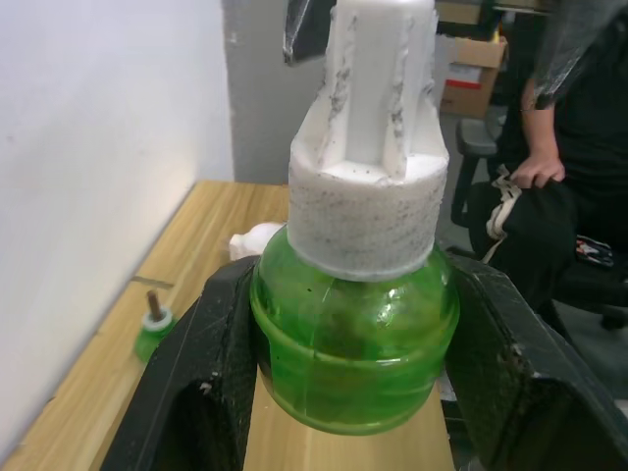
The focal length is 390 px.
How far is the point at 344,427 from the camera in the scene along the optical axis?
0.242 feet

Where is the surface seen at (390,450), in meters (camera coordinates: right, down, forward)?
(0.053, 0.152, 0.274)

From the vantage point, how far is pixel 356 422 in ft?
0.24

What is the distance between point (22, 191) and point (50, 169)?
3.0 cm

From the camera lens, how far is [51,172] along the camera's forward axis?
0.27 m

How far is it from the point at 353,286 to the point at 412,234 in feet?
0.04

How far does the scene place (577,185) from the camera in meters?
0.90

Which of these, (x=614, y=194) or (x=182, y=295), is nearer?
(x=182, y=295)

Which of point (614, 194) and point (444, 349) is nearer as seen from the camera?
point (444, 349)

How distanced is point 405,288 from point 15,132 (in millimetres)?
271

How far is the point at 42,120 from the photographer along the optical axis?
25.6cm

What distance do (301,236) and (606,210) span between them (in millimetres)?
1081

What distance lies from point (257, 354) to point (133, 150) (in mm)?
363

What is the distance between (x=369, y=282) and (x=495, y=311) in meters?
0.02

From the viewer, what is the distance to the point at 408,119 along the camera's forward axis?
0.185 ft

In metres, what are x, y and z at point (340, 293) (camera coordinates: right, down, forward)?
(0.004, 0.010, 0.064)

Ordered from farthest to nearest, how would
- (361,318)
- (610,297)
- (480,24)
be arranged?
(610,297)
(480,24)
(361,318)

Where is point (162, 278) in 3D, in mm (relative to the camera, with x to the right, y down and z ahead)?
(-157, 43, 400)

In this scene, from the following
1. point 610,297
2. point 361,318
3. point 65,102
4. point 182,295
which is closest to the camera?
point 361,318

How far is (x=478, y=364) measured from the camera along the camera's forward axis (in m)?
0.07

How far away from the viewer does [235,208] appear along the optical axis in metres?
0.52

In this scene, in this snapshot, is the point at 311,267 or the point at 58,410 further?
the point at 58,410

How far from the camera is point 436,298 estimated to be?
0.228 ft
